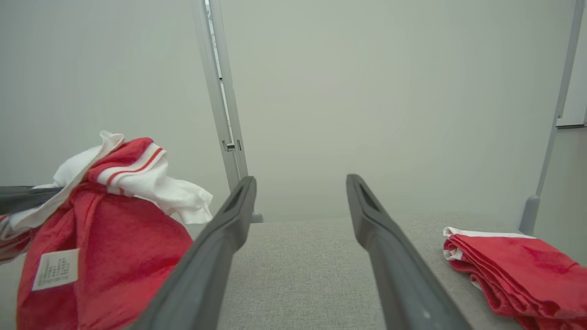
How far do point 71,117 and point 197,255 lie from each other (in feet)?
3.346

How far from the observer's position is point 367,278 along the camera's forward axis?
312 mm

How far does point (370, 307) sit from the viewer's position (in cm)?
27.0

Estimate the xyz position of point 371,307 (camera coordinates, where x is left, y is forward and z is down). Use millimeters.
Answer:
(-96, 270, 173)

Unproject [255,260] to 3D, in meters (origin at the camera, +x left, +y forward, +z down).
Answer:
(0.060, 0.368, 0.157)

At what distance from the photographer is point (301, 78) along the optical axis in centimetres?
66.5

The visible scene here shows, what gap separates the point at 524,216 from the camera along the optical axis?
0.723 meters

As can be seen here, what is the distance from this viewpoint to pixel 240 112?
70.9 cm

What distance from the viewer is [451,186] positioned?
28.64 inches

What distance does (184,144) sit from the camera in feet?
2.471

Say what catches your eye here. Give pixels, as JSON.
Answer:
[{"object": "garment", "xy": [105, 228]}]

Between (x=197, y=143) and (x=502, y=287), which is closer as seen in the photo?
(x=502, y=287)

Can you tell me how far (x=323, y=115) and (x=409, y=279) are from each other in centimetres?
65.9

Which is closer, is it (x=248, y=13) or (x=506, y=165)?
(x=248, y=13)

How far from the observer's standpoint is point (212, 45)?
0.659 meters

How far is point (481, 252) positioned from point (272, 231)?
0.334 m

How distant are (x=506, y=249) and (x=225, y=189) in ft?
2.375
